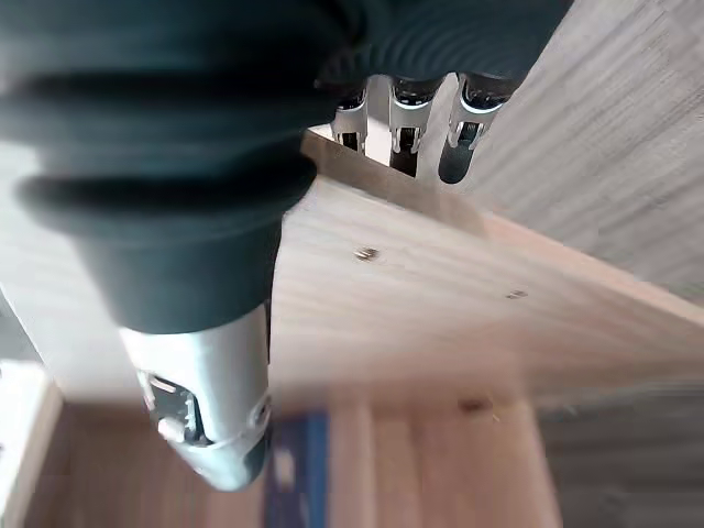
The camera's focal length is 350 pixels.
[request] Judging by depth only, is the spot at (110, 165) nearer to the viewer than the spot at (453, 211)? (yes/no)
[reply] yes
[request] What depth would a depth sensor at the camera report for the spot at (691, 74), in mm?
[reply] approx. 544 millimetres
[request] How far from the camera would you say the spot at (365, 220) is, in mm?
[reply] approx. 101 millimetres
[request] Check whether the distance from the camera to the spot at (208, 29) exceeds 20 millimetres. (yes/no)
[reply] yes
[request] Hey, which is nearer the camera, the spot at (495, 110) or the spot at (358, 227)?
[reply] the spot at (358, 227)
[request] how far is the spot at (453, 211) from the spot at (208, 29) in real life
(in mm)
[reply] approx. 96 millimetres
